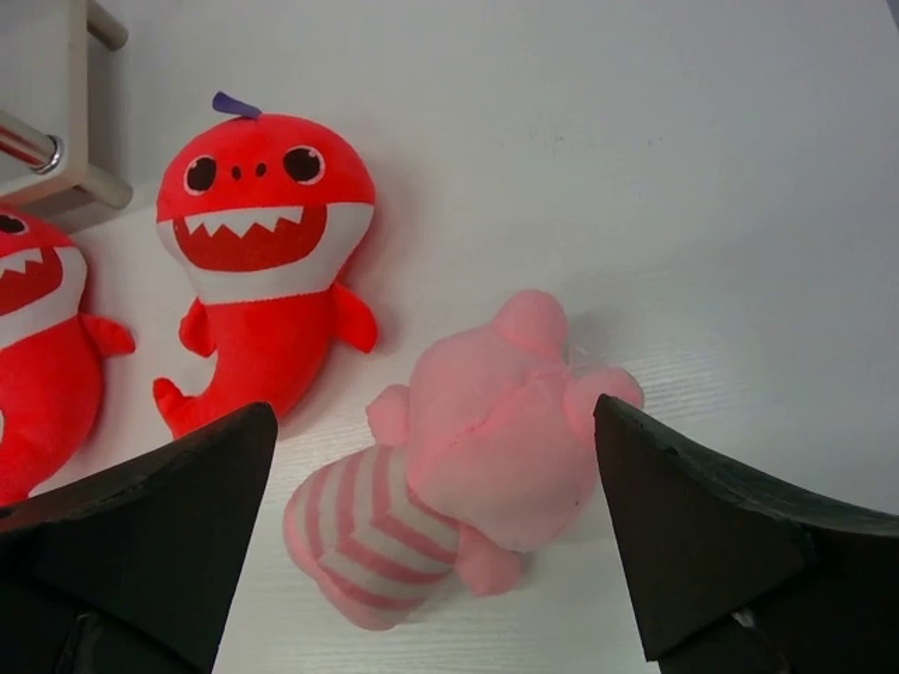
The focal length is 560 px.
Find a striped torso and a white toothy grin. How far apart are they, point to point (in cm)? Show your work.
Striped torso: pixel (375, 548), depth ≈ 26.2 cm
White toothy grin: pixel (239, 221), depth ≈ 30.0 cm
Difference in the image plane ≈ 18.1 cm
Depth difference = 30.0 - 26.2 = 3.8 cm
Total distance = sqrt(difference in the image plane^2 + depth difference^2) = sqrt(18.1^2 + 3.8^2) = 18.5 cm
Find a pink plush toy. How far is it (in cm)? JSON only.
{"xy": [479, 471], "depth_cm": 24.5}
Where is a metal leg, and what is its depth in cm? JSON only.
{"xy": [104, 27], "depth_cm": 46.2}
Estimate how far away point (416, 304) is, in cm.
35.8
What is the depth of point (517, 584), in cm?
30.7
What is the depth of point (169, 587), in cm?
9.4
